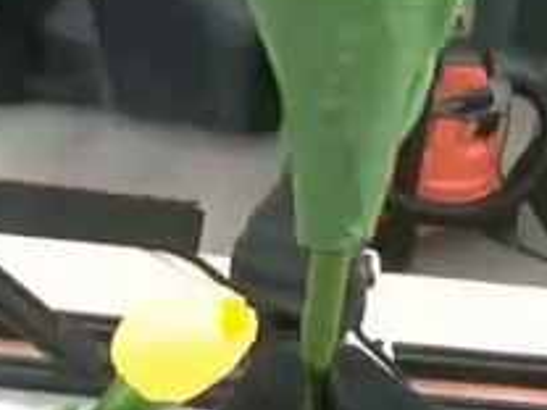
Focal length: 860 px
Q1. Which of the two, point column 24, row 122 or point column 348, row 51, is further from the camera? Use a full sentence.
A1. Between point column 348, row 51 and point column 24, row 122, the one that lies farther from the camera is point column 24, row 122.

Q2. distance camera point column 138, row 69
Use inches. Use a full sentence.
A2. The distance from the camera to point column 138, row 69 comes out to 3.9 inches.

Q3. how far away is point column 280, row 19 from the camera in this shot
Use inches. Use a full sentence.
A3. From the lens, point column 280, row 19 is about 3.1 inches away.

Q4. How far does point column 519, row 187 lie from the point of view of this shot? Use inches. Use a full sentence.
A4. The distance from the camera to point column 519, row 187 is 89.6 inches.

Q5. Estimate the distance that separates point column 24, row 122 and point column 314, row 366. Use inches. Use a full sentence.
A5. The estimated distance from point column 314, row 366 to point column 24, row 122 is 104.6 inches.

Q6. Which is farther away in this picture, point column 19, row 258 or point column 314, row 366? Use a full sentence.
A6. Depth comparison of point column 19, row 258 and point column 314, row 366: the farther is point column 19, row 258.

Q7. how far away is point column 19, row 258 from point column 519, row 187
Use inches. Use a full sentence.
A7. The distance from point column 519, row 187 to point column 19, row 258 is 69.9 inches.

